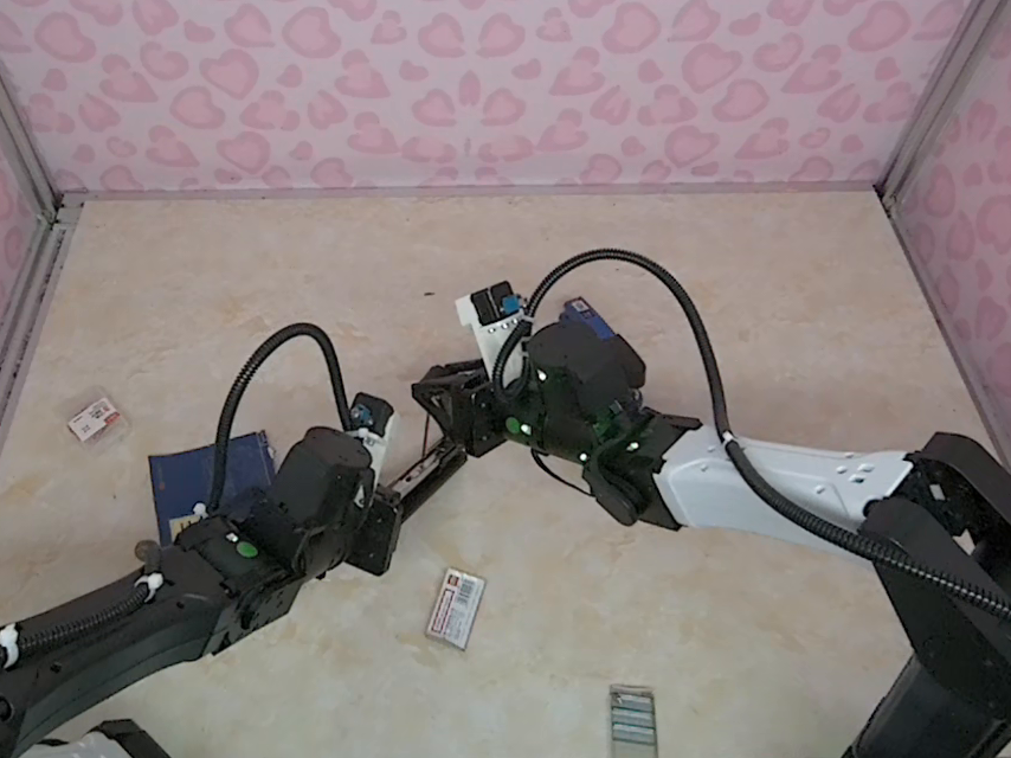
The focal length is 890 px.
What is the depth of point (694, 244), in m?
1.185
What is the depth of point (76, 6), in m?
1.035
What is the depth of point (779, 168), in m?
1.247
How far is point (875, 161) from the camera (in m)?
1.242
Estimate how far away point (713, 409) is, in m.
0.663
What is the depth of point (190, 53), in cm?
109.0
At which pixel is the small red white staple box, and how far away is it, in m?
(97, 417), 0.972 m
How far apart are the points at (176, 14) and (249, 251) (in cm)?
30.9
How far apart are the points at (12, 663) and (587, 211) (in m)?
0.917
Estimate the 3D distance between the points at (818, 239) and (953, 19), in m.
0.311
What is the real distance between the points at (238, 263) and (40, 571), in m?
0.436
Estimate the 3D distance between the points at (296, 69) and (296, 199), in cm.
20.0
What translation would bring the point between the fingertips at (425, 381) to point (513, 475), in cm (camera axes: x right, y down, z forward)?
9.6, 11.4, 9.7
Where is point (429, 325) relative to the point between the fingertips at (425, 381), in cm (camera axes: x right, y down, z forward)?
0.5, -4.2, 21.8
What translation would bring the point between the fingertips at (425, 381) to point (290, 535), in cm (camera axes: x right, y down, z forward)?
-10.0, 8.6, -21.7
